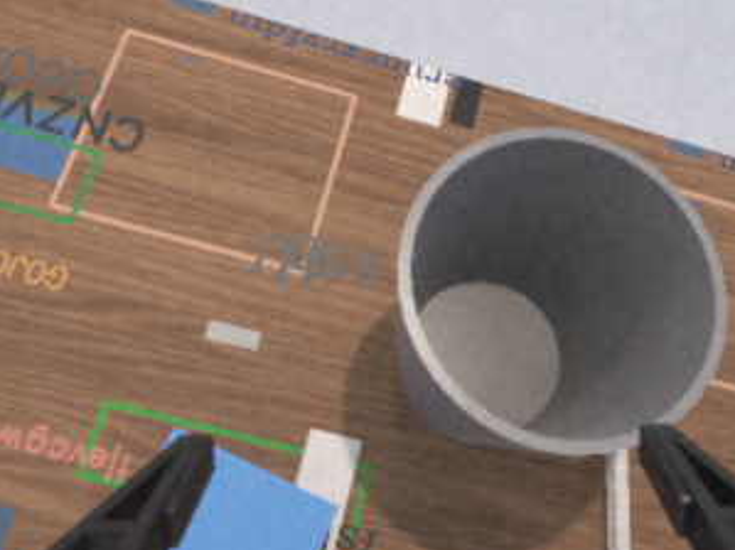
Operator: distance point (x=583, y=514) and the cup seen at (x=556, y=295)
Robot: 6.9 centimeters
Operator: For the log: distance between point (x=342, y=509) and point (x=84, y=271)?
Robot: 10.9 centimeters
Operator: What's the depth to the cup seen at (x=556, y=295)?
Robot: 25.7 centimeters
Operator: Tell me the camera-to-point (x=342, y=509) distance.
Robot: 24.5 centimeters
